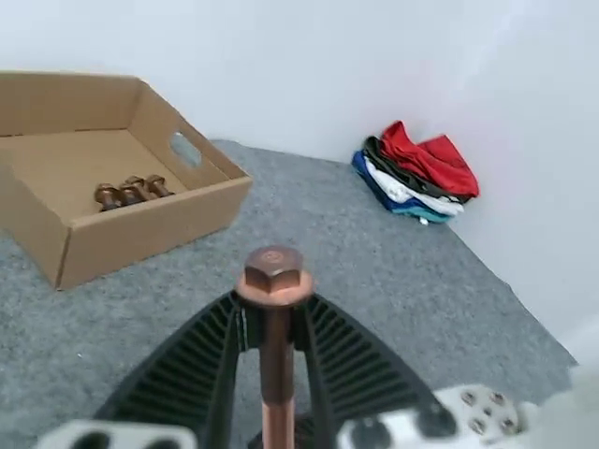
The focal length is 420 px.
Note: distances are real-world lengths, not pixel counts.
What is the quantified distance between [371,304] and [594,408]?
0.352 meters

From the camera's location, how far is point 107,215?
29.1 cm

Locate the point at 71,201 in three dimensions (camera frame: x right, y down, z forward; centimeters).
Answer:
(-20.1, -2.0, 37.6)

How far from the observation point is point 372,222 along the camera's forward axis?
63.6 centimetres

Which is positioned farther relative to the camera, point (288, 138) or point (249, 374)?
point (288, 138)

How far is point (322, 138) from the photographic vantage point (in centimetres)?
69.7

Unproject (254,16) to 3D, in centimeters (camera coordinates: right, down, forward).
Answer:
(-5.2, -24.5, 49.9)

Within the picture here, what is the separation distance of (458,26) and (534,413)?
0.667 m

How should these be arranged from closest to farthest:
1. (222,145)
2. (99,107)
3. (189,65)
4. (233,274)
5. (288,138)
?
(233,274) < (99,107) < (189,65) < (222,145) < (288,138)

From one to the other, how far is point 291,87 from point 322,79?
50 mm

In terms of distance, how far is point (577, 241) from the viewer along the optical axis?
615mm

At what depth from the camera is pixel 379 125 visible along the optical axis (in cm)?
74.4

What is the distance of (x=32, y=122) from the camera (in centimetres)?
40.6

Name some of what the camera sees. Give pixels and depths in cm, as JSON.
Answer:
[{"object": "copper bolt", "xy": [271, 276], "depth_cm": 11.4}]

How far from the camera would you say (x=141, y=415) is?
8.2 centimetres

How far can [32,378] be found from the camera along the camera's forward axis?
254 millimetres

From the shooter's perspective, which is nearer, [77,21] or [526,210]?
[77,21]
